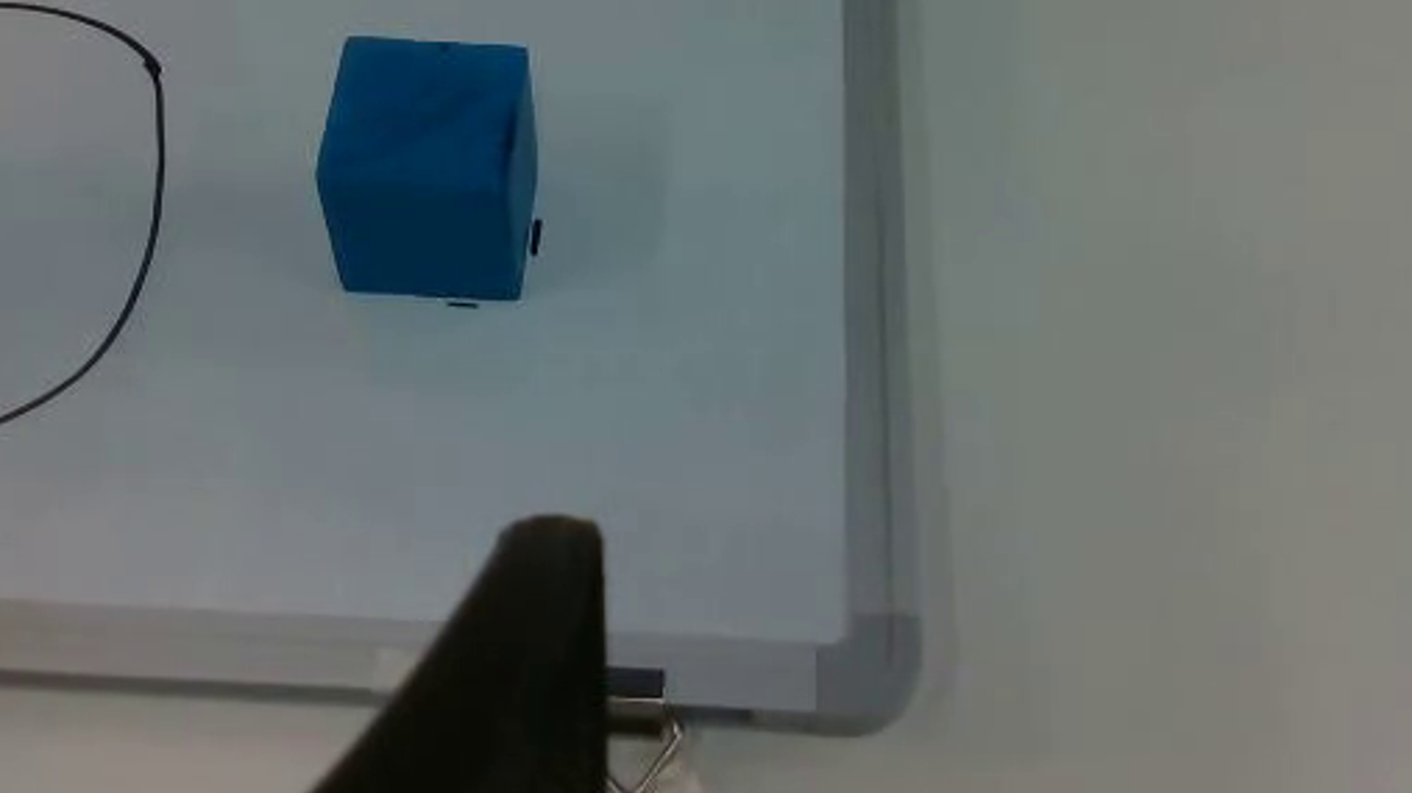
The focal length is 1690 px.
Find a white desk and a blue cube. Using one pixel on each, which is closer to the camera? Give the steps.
White desk: at (1240, 159), depth ≈ 50.0 cm
Blue cube: at (430, 165), depth ≈ 42.7 cm
Compare the depths: 42.7 < 50.0
Answer: blue cube
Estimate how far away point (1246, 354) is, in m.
0.456
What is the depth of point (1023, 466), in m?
0.433
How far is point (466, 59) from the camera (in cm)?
44.9
